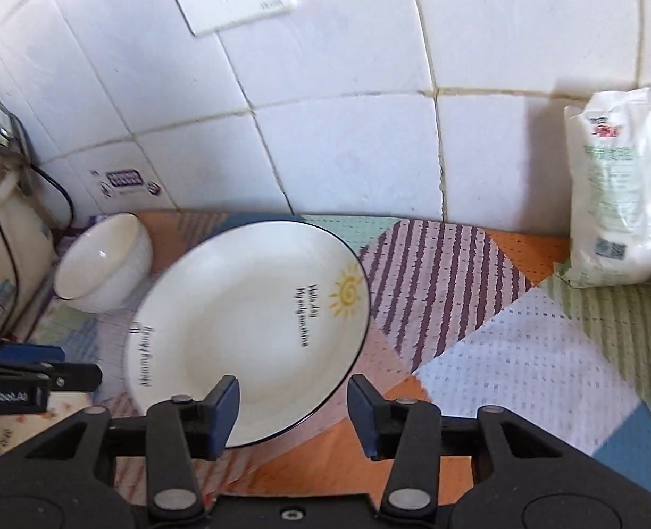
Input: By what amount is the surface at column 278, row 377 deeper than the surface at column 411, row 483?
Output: About 20.9cm
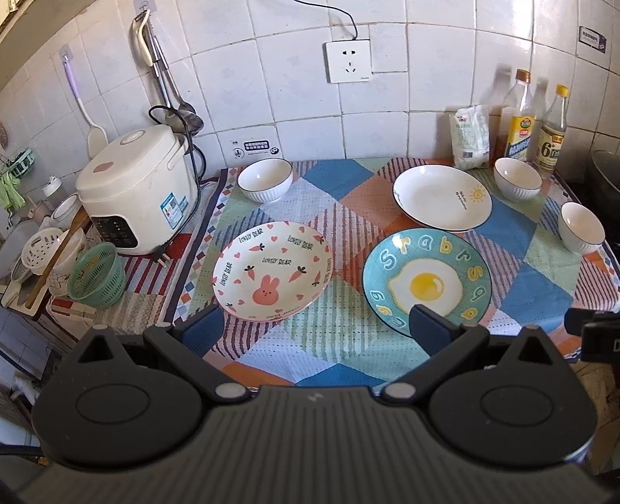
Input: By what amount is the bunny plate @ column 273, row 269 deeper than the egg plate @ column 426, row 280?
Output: About 6.5cm
